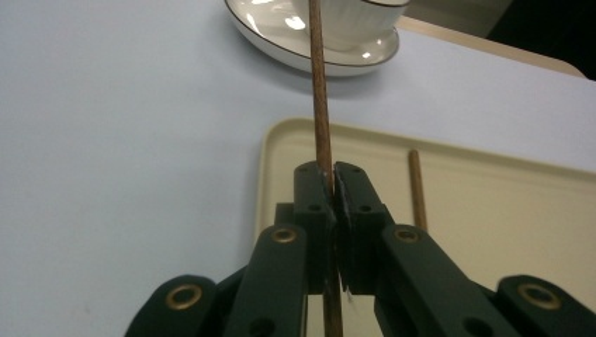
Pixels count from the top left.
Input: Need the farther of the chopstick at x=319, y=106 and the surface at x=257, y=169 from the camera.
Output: surface at x=257, y=169
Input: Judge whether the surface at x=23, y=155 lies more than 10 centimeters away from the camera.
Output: Yes
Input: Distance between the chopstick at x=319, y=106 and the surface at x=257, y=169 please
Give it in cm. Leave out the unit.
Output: 8.7
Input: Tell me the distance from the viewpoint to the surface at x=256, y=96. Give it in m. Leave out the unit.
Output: 0.247
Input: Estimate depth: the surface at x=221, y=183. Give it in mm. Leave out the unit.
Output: 188
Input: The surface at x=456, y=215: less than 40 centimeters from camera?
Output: Yes
